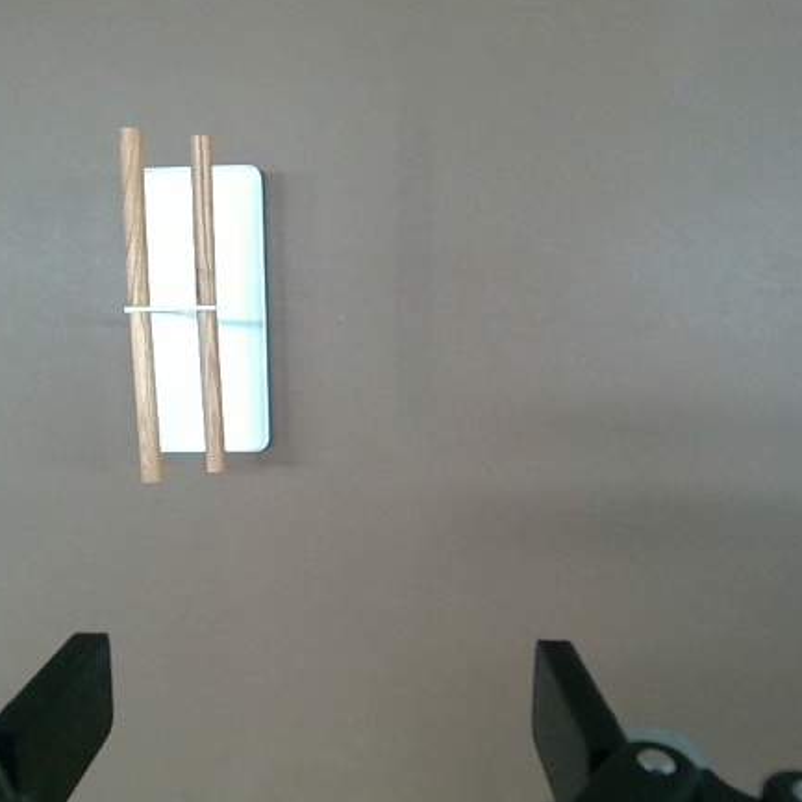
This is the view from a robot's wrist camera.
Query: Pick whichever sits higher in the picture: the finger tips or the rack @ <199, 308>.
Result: the rack @ <199, 308>
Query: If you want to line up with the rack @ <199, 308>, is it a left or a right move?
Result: left
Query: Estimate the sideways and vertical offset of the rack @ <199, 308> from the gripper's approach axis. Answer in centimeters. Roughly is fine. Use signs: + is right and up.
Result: [-11, 10]
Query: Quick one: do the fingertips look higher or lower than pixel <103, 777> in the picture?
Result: higher
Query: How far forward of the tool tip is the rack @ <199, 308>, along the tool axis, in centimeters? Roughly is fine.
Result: 36
